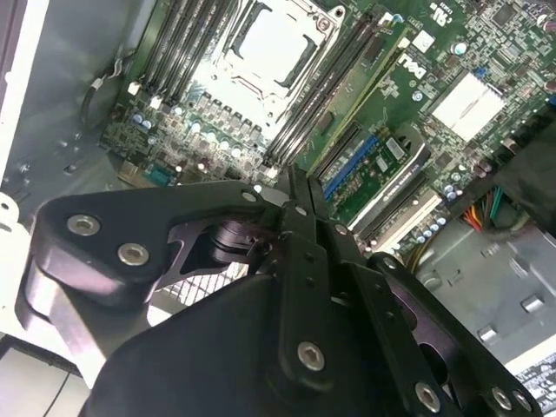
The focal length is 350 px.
**Question:** How far back from the lens is the surface at (494, 135), in inches? A rough figure will do. Leave out the unit.
**Answer:** 12

**Question:** How far back from the lens is the surface at (281, 254), in inches? A rough figure will do. Leave out the unit.
**Answer:** 4

**Question:** How far back from the lens is the surface at (512, 236), in inches? A rough figure will do. Leave out the unit.
**Answer:** 11

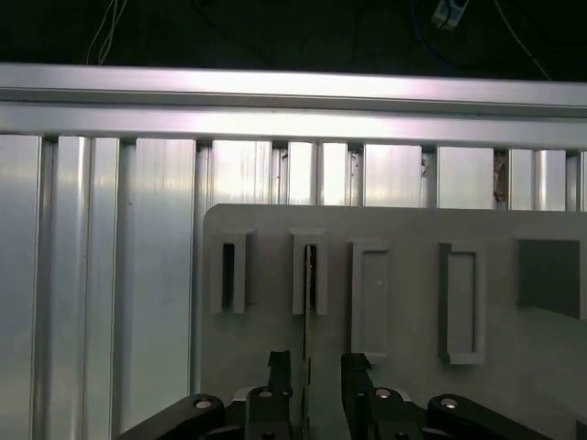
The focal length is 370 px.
**Question:** How far back from the lens is the surface at (282, 49), in inches? A rough figure will do. Leave out the unit.
**Answer:** 40

**Question:** How far back from the lens is the surface at (565, 69), in inches? A rough figure will do. Leave out the unit.
**Answer:** 41

**Question:** How far back from the lens is the surface at (49, 168), in inches? A rough figure will do. Leave out the unit.
**Answer:** 8

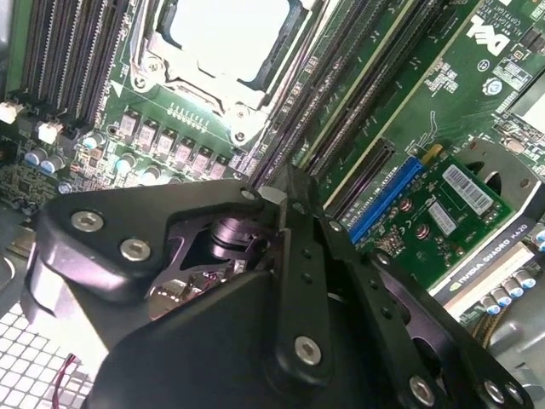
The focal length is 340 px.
**Question:** How far back from the lens is the surface at (283, 327), in inches? A rough figure will do. Leave out the unit.
**Answer:** 3

**Question:** How far back from the lens is the surface at (377, 92), in inches? A rough figure will do. Leave out the unit.
**Answer:** 6

**Question:** How far back from the lens is the surface at (130, 51), in inches? A rough figure will do. Leave out the unit.
**Answer:** 6

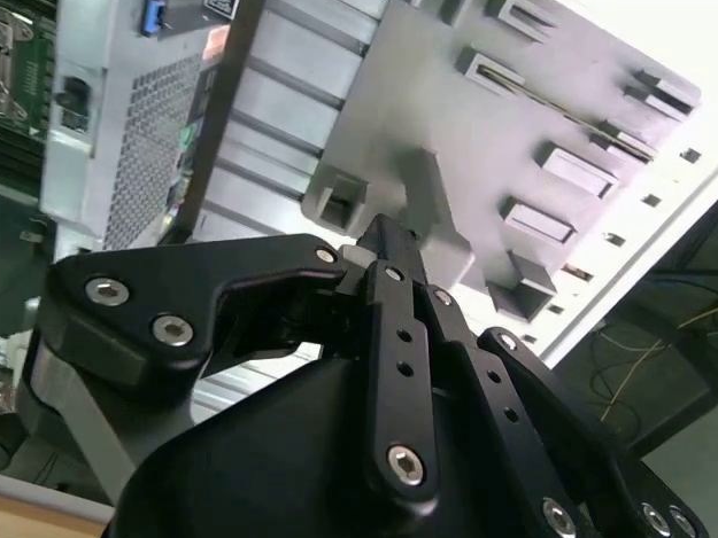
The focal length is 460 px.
**Question:** How far back from the lens is the surface at (78, 364), in inches? A rough figure will do. Leave out the unit.
**Answer:** 3

**Question:** How far back from the lens is the surface at (146, 406), in inches? A rough figure will do. Leave out the unit.
**Answer:** 3

**Question:** How far back from the lens is the surface at (546, 203), in inches? A rough figure will do. Leave out the unit.
**Answer:** 14

